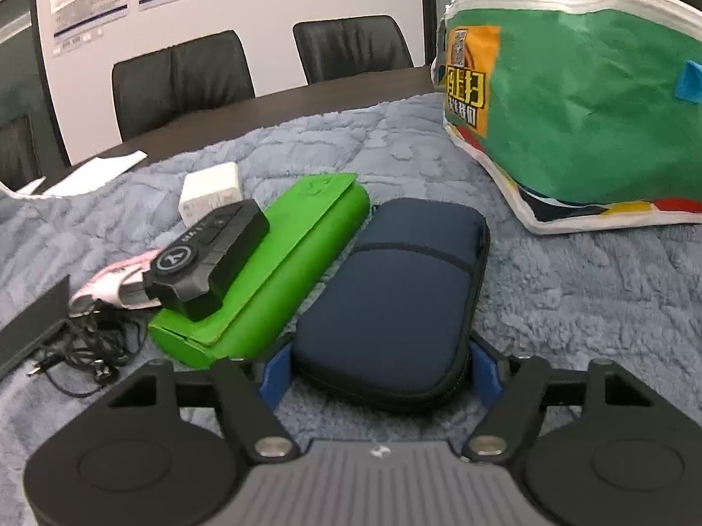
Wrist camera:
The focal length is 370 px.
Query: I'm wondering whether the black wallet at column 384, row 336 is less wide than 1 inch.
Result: no
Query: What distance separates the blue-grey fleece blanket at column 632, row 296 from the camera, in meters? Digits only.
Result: 0.157
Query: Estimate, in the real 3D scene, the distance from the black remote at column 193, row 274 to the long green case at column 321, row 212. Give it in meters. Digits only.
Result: 0.083
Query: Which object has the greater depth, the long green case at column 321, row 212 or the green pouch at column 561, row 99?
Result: long green case
